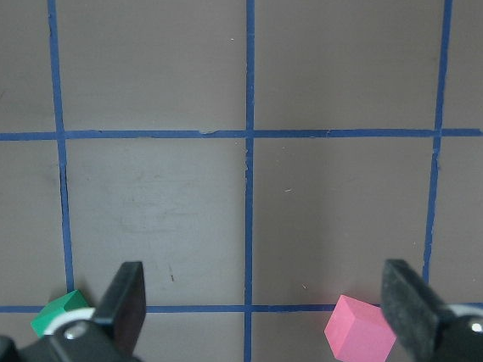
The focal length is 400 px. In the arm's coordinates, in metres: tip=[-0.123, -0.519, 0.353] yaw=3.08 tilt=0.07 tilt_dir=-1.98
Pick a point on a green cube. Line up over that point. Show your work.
Green cube: at (71, 301)
Spot straight below the gripper: (243, 165)
Offset right in the picture ~ -0.221 m
Offset up in the picture ~ -0.168 m
Picture right, in the arm's axes = (cos(yaw), sin(yaw)) = (cos(3.08), sin(3.08)) = (-0.998, 0.062)
Picture up, in the arm's axes = (-sin(yaw), cos(yaw)) = (-0.062, -0.998)
Move = offset right * picture right + offset up * picture up = -0.221 * (-0.998, 0.062) + (-0.168) * (-0.062, -0.998) = (0.231, 0.154) m
Target = tip + move = (-0.123, -0.519) + (0.231, 0.154) = (0.108, -0.365) m
Distance to move = sqrt(0.231**2 + 0.154**2) = 0.278 m
Lined up already (within 0.02 m)? 0.278 >= 0.02, so no
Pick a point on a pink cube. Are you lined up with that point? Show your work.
Pink cube: at (360, 336)
Spot straight below the gripper: (243, 165)
Offset right in the picture ~ 0.136 m
Offset up in the picture ~ -0.202 m
Picture right, in the arm's axes = (cos(yaw), sin(yaw)) = (cos(3.08), sin(3.08)) = (-0.998, 0.062)
Picture up, in the arm's axes = (-sin(yaw), cos(yaw)) = (-0.062, -0.998)
Move = offset right * picture right + offset up * picture up = 0.136 * (-0.998, 0.062) + (-0.202) * (-0.062, -0.998) = (-0.123, 0.210) m
Target = tip + move = (-0.123, -0.519) + (-0.123, 0.210) = (-0.246, -0.309) m
Distance to move = sqrt((-0.123)**2 + 0.210**2) = 0.243 m
Lined up (within 0.02 m)? 0.243 >= 0.02, so no
